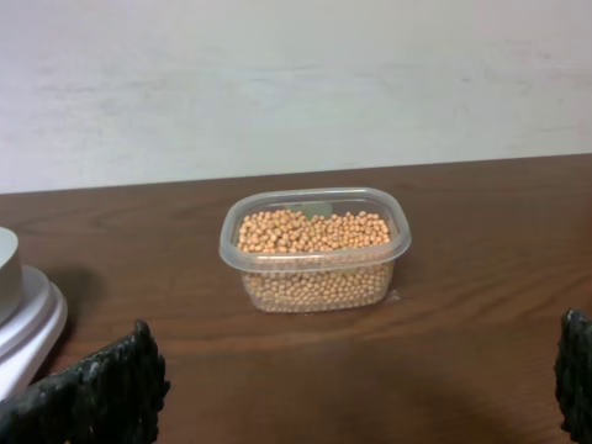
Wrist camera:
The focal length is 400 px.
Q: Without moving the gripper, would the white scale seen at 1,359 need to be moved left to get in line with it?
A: no
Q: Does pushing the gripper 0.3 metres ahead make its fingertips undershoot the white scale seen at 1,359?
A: no
